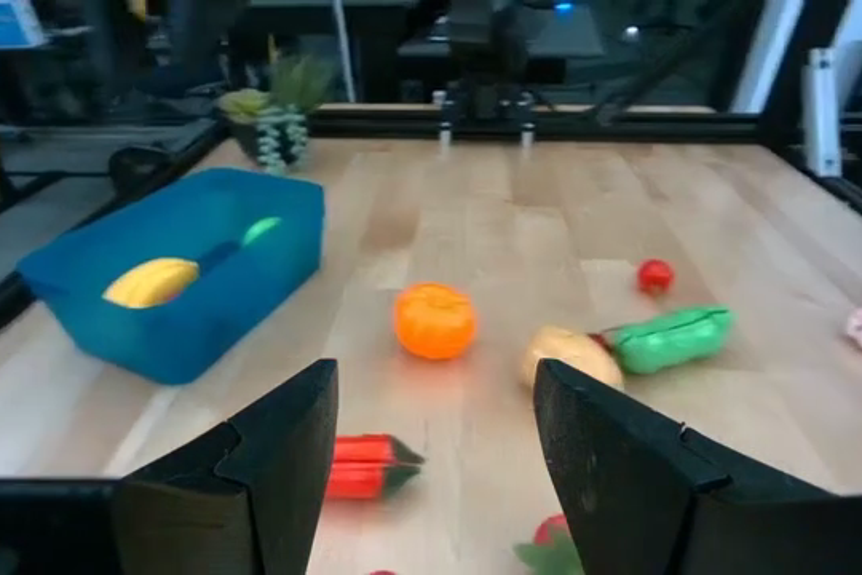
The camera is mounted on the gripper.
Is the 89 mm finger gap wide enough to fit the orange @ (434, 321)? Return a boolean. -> True
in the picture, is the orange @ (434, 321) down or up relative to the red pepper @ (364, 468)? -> Up.
